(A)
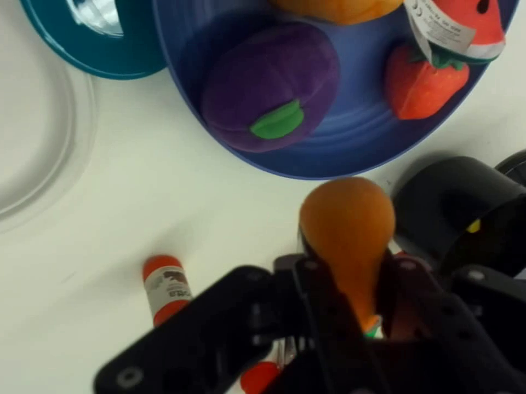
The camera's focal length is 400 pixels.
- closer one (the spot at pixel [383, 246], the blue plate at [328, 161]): spot at pixel [383, 246]
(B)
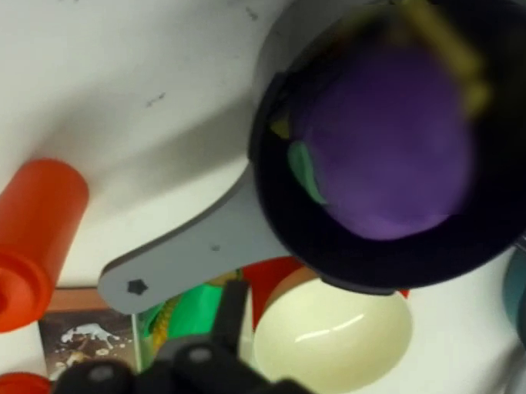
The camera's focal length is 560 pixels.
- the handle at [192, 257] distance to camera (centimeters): 21.2
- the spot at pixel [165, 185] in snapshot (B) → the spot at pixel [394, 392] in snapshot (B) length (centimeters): 20.6
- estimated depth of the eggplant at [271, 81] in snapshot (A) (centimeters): 21.2
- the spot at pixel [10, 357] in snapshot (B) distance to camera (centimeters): 32.2
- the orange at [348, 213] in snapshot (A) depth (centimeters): 14.0
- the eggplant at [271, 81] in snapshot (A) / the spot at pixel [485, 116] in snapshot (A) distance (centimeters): 25.5
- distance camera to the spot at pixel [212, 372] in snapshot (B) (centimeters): 10.9
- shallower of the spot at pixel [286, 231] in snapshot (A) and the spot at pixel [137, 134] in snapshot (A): spot at pixel [137, 134] in snapshot (A)
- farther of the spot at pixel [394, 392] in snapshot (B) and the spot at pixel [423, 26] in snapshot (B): spot at pixel [394, 392] in snapshot (B)
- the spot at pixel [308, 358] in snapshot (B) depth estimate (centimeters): 29.8
